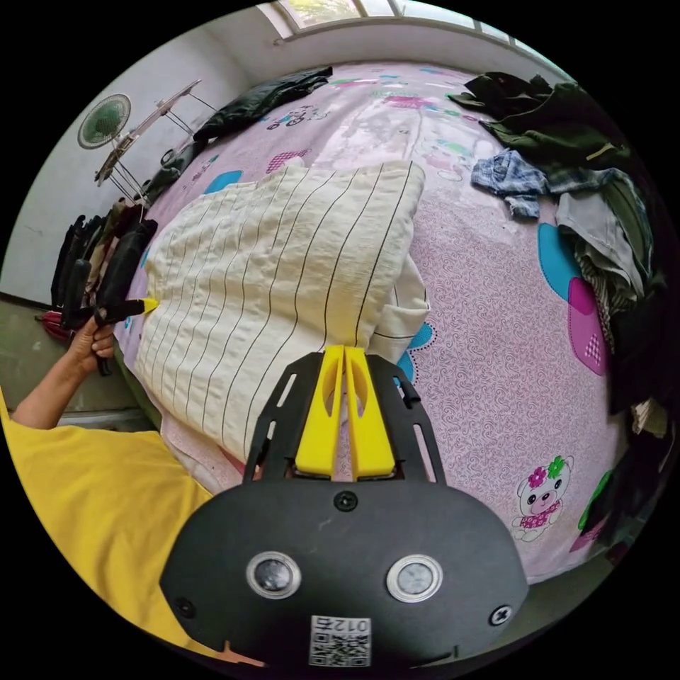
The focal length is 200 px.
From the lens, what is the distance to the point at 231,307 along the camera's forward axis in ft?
0.695

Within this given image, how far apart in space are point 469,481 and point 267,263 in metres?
0.326

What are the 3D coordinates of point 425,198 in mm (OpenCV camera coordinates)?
(112, -201, 210)

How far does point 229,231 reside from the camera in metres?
0.219

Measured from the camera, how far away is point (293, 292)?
181 millimetres

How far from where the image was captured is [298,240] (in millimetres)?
178

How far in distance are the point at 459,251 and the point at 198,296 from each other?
340 millimetres

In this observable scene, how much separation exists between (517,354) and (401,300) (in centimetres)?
15.0

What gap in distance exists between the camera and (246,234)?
207mm

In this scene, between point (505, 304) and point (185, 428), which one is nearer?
point (505, 304)

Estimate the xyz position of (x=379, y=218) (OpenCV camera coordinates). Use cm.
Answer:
(3.4, -11.8, 15.8)

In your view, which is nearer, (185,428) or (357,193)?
(357,193)

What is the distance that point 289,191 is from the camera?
0.194 metres

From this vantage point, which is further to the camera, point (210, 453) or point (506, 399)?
point (210, 453)

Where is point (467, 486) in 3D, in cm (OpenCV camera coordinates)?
(14.1, 15.5, 16.5)

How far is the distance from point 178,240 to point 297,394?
365 mm

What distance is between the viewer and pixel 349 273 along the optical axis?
16.0 cm

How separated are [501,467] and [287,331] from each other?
28.4 centimetres

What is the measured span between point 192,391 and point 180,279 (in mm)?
178

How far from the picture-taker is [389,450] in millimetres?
64

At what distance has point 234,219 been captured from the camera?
224 mm
